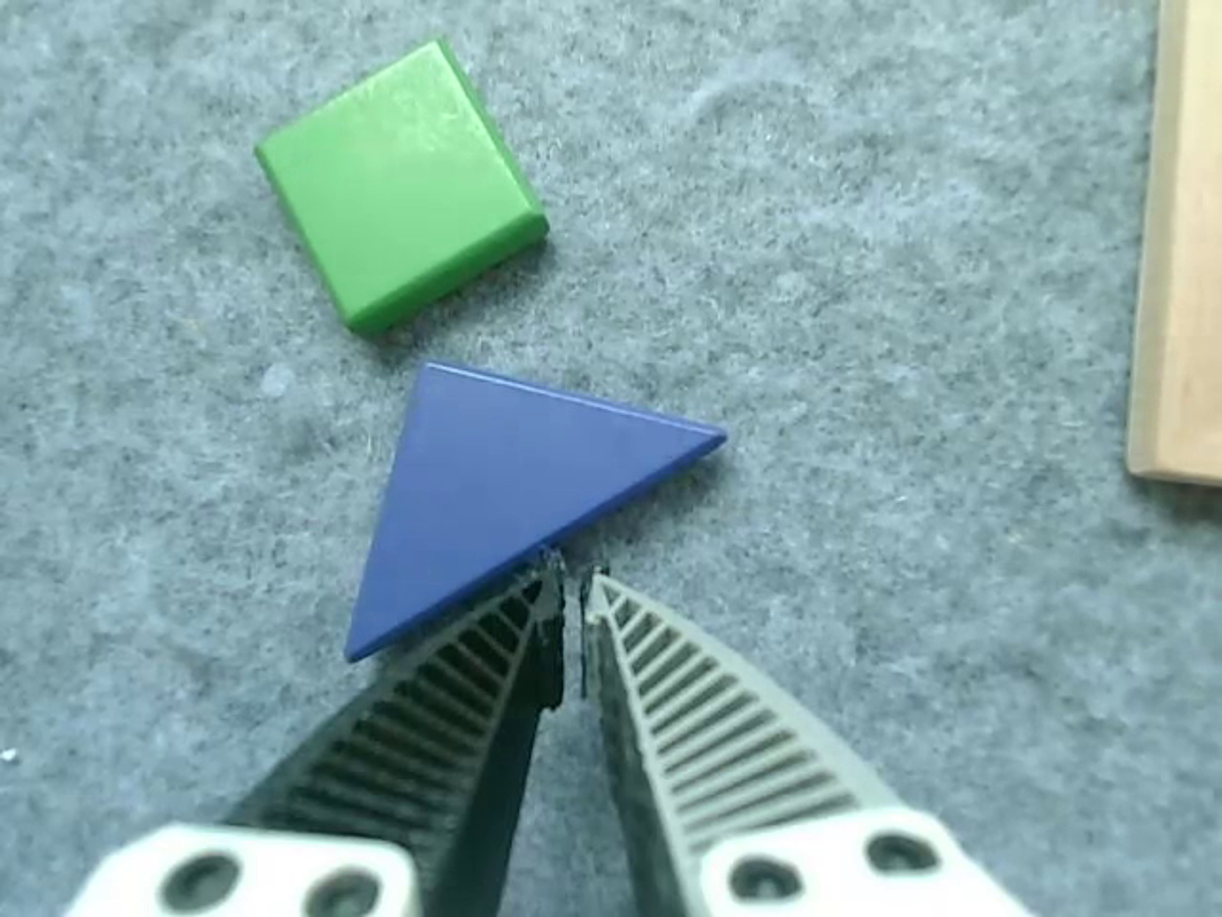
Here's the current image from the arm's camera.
1. What is the distance between the blue triangle seen at x=506, y=488 and the green square seen at x=403, y=182, measured point to point? Measure in centimeters.
5.1 centimetres
2. Grasp planning: width of the green square? Measure in centimeters.
3.5 centimetres
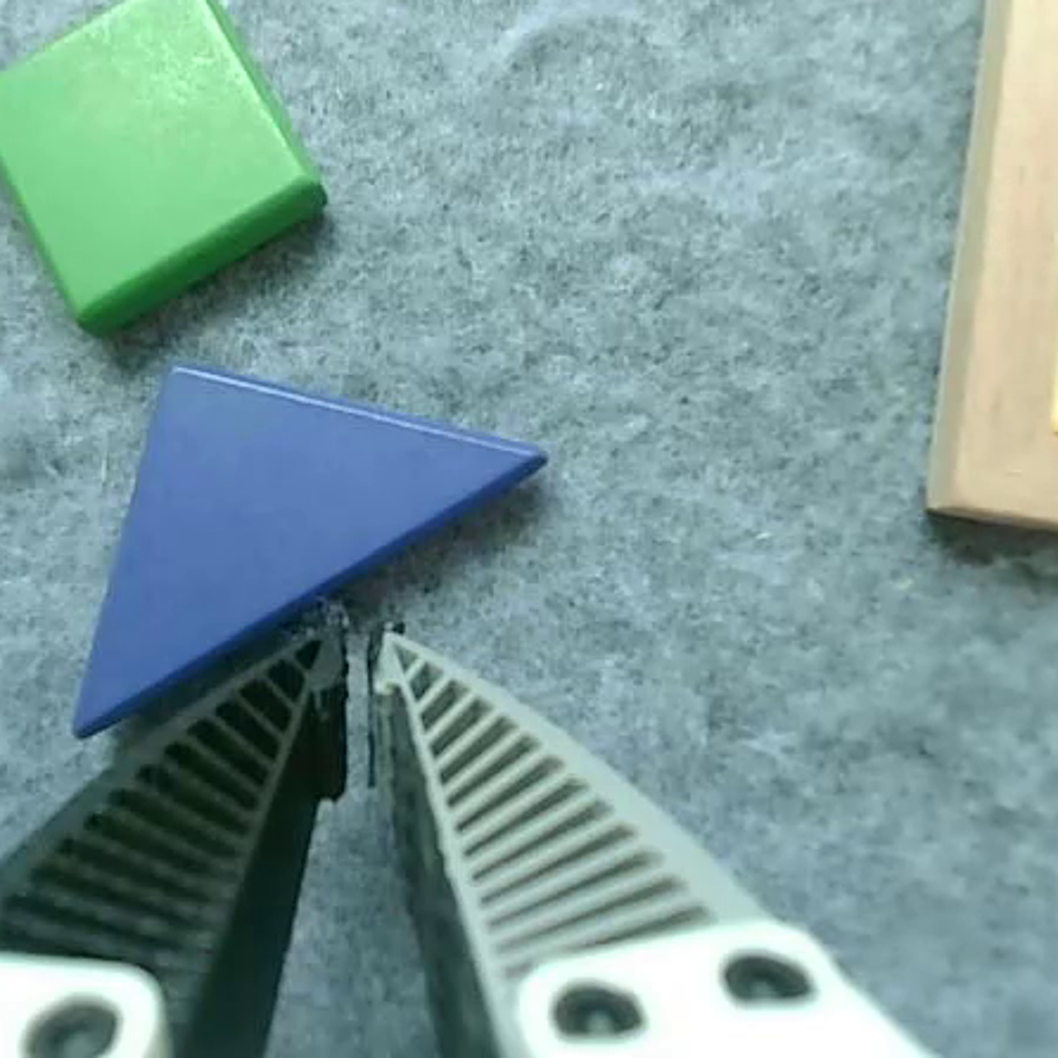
3. What is the distance between the blue triangle seen at x=290, y=525 and the green square seen at x=148, y=145, measured point to point? Measure in centimeters.
5.1 centimetres
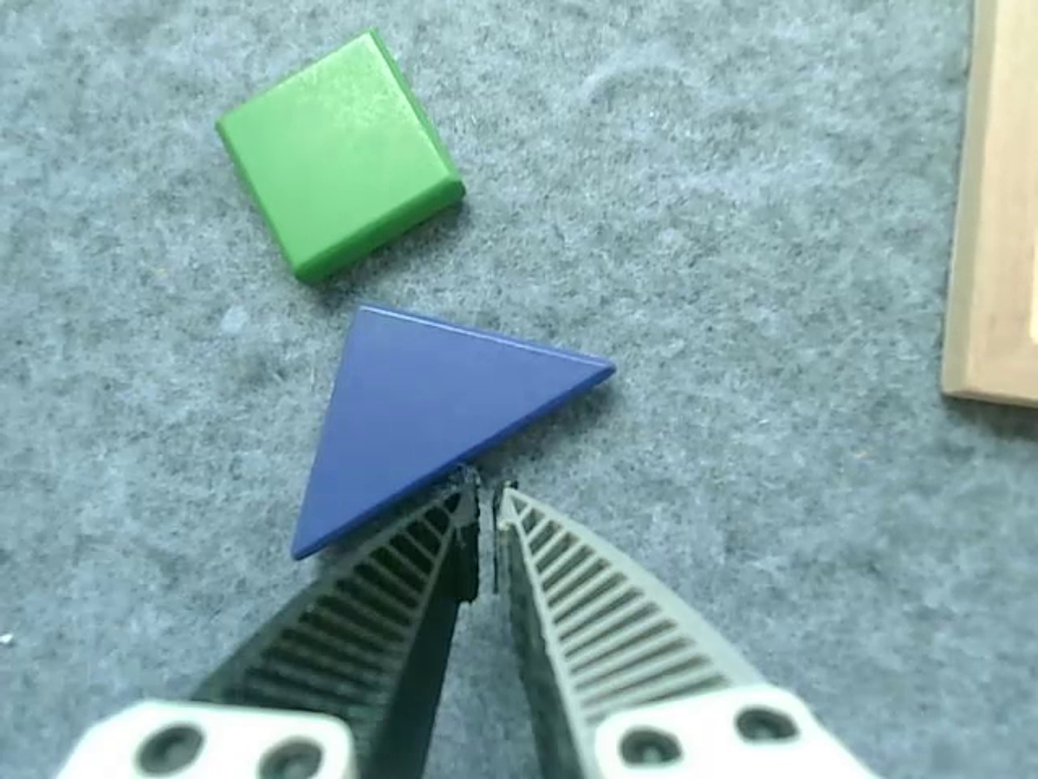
4. What is the distance between the blue triangle seen at x=425, y=416 and the green square seen at x=338, y=150, measured point to point? Measure in centimeters.
5.2 centimetres
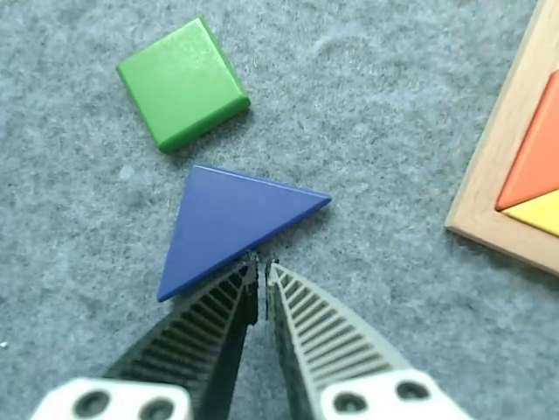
5. What is the distance between the tray seen at x=503, y=178 and the green square seen at x=183, y=83, measured point to point? Measure in centimeters.
10.7 centimetres
